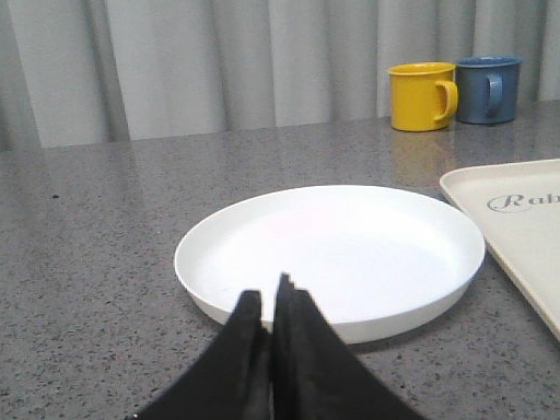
Along the camera's viewing axis, the white plate at (331, 255) is 35.3 cm out.
The real-world distance between the white plate at (331, 255) and pixel (318, 327) is approximately 25.6 cm.
Along the viewing axis, pixel (198, 213) lies beyond pixel (115, 385) by 20.1 cm.
The camera is separated from pixel (201, 235) by 36.4 cm.
Between pixel (532, 338) and pixel (432, 220), the nearer to the camera turns out to be pixel (532, 338).
The camera sees pixel (9, 59) at a depth of 69.2 cm.
